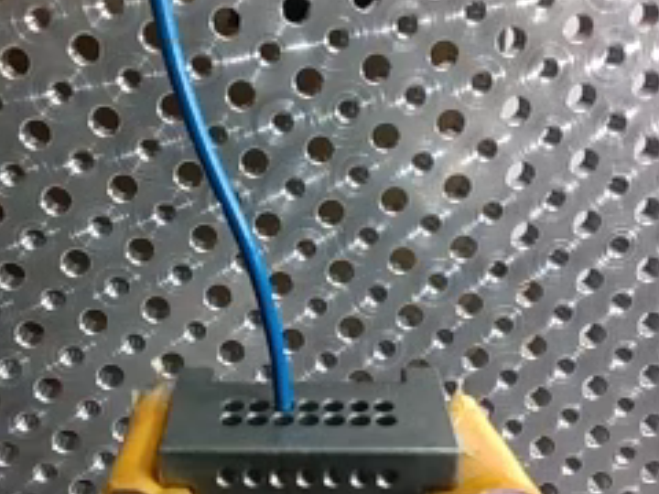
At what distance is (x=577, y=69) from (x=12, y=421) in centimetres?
20.9

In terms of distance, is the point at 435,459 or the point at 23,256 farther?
the point at 23,256

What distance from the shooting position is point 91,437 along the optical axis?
0.887ft

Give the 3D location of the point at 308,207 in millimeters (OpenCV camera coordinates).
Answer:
(-6, -12, 256)

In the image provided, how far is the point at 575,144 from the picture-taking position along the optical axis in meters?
0.26

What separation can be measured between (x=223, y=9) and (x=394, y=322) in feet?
0.36

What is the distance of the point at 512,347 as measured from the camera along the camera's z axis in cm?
28.0

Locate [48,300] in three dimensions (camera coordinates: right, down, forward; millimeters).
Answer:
(-88, 17, 255)

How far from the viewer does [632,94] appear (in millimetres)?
258

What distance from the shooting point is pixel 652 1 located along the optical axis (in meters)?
0.25

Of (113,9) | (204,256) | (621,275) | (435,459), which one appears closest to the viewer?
(435,459)

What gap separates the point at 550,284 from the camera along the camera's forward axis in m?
0.27

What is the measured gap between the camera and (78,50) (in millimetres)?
238

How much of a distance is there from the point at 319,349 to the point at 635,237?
0.11 meters

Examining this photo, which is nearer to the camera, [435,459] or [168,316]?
[435,459]

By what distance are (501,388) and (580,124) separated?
91 mm

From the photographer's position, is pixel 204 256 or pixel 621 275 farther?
pixel 621 275

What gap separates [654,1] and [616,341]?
0.11m

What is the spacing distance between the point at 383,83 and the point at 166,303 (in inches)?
3.79

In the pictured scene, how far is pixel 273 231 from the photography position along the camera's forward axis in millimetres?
260

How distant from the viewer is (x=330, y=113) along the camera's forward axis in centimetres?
24.8

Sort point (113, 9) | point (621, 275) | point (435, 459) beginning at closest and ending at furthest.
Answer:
point (435, 459) → point (113, 9) → point (621, 275)

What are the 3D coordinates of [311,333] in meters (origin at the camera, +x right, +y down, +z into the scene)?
(-0.006, 0.028, 0.269)
